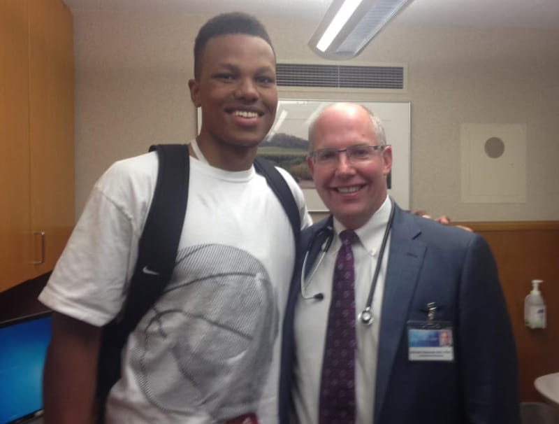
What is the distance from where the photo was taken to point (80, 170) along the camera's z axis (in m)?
2.64

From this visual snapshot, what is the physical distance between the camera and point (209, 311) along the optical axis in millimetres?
1179

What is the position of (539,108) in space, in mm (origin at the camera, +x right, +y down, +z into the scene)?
(1589, -631, 2963)

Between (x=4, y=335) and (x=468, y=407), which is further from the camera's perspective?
(x=4, y=335)

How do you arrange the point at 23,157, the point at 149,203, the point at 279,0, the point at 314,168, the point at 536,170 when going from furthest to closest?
the point at 536,170 > the point at 279,0 > the point at 23,157 > the point at 314,168 > the point at 149,203

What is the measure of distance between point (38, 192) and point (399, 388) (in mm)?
1690

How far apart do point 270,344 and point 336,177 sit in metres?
0.51

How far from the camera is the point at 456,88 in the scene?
2.88 m

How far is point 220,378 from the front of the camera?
3.88 ft

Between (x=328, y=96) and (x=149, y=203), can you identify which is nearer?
(x=149, y=203)

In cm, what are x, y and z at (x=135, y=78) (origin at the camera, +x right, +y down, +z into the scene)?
(-80, -74, 267)

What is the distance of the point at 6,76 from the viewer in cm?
177

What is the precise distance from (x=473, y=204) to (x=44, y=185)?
2.34m

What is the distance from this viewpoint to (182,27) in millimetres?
2688

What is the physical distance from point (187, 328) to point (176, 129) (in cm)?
174

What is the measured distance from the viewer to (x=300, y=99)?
2764mm

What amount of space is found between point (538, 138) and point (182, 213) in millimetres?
2596

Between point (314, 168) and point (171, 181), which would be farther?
point (314, 168)

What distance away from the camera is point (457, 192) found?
9.52 ft

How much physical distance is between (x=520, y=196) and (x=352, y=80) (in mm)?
1255

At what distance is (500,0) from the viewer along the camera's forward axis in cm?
249

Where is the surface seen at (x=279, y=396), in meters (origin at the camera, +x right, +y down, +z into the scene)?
(0.00, 0.50, 1.31)

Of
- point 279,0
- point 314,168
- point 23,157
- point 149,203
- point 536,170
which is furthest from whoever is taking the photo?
point 536,170
